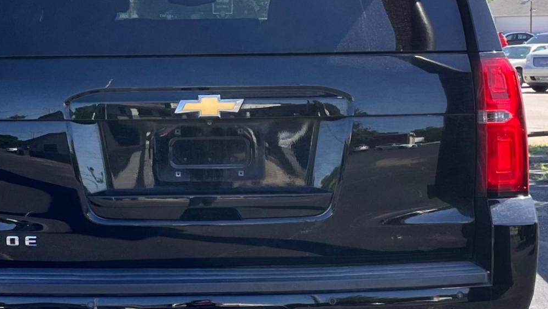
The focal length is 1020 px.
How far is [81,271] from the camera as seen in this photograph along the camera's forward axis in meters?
3.09

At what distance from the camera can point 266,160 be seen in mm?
3159

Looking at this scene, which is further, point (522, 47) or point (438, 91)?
point (522, 47)

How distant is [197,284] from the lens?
308cm

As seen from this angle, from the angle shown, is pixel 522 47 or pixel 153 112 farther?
pixel 522 47

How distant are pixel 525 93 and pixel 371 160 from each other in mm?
24228

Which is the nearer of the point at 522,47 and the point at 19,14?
the point at 19,14

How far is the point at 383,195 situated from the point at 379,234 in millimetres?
119

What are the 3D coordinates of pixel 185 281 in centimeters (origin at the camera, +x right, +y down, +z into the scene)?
(-27, 39, 308)

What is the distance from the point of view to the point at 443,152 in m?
3.22

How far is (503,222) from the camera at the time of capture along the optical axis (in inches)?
127

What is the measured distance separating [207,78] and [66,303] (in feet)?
2.66

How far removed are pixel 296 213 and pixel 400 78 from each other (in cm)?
53

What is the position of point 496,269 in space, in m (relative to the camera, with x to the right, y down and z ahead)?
(0.69, 0.36, 3.22)

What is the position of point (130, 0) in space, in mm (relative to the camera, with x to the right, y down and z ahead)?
(-457, -491, 3223)

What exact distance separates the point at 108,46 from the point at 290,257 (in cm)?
86

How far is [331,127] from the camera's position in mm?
3158

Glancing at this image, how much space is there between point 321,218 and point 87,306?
76 cm

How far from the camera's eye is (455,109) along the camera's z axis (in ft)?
10.6

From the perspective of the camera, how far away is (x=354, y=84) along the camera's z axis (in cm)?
316

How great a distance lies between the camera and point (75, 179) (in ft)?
10.2
